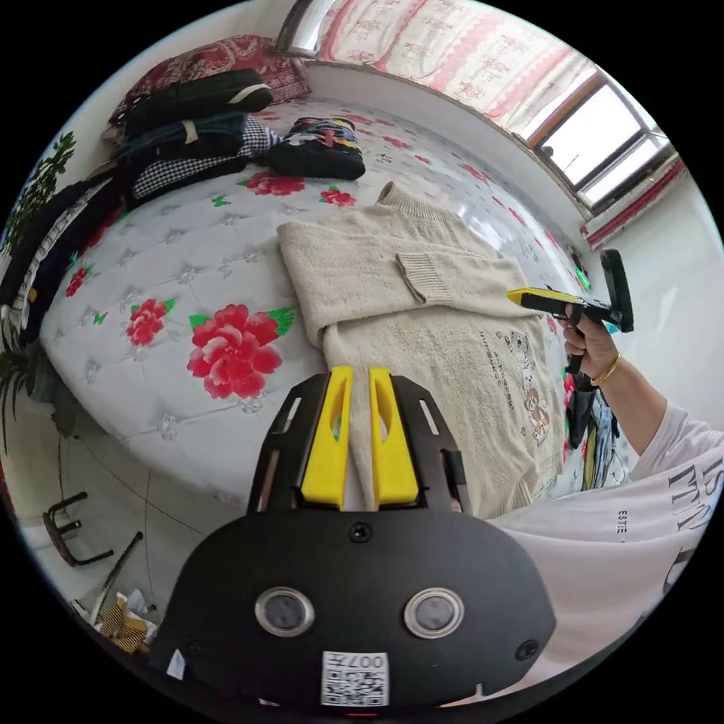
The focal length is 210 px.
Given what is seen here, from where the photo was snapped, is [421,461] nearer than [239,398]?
Yes

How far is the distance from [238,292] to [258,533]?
1.045ft

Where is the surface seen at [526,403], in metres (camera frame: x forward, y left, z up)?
(0.373, -0.350, -0.079)

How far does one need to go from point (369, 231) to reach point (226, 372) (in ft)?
1.165

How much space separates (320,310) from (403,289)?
0.484 ft

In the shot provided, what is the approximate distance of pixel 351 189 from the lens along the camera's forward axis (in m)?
0.418

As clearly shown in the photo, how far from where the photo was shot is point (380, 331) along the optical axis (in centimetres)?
30.2

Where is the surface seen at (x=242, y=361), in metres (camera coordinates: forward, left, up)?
(0.250, 0.159, 0.007)

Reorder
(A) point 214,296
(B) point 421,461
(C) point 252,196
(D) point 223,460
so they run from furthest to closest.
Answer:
(C) point 252,196, (A) point 214,296, (D) point 223,460, (B) point 421,461

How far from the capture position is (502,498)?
1.008 ft

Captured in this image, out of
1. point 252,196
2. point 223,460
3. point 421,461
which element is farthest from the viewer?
point 252,196

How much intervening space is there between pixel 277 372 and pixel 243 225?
297 millimetres

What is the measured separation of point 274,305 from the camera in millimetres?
283

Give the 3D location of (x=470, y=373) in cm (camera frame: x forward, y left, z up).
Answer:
(33.7, -18.3, -1.1)

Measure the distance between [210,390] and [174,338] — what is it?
101 mm

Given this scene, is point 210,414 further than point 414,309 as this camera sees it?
No

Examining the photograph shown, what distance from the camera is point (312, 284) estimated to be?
26.1 cm

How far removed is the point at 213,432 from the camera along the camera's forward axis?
0.213m

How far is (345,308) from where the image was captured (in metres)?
0.270

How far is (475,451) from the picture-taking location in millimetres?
305

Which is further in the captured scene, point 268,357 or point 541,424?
point 541,424

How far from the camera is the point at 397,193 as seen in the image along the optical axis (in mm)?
383

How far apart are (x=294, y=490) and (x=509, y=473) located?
416 millimetres
